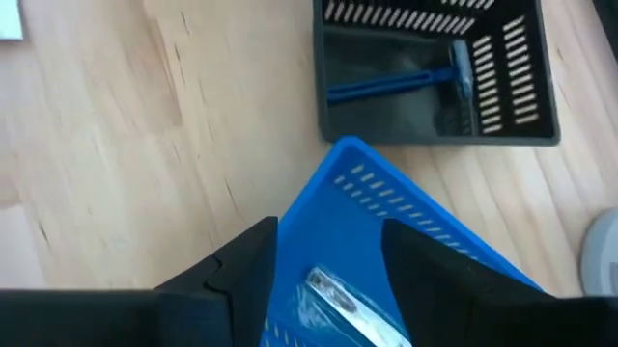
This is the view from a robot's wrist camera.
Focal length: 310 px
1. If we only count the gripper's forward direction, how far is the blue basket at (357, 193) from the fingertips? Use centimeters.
The blue basket at (357, 193) is 8.4 centimeters ahead.
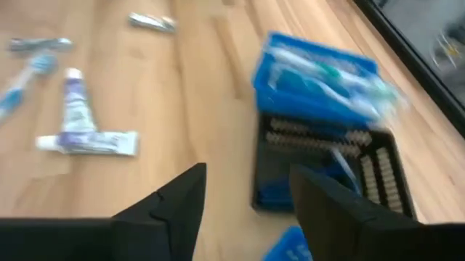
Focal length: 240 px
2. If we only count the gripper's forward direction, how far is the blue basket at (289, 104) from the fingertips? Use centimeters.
The blue basket at (289, 104) is 18.3 centimeters ahead.
